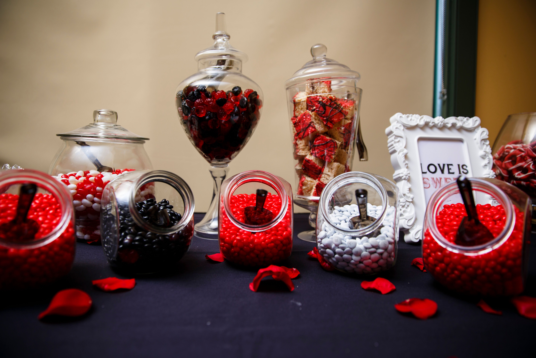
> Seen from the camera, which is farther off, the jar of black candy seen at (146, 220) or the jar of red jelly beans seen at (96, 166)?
the jar of red jelly beans
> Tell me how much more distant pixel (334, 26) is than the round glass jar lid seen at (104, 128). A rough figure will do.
~280 mm
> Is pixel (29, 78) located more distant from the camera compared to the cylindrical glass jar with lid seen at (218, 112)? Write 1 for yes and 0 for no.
1
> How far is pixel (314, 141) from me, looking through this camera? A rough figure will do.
~676 mm
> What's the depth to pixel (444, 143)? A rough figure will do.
~748 mm
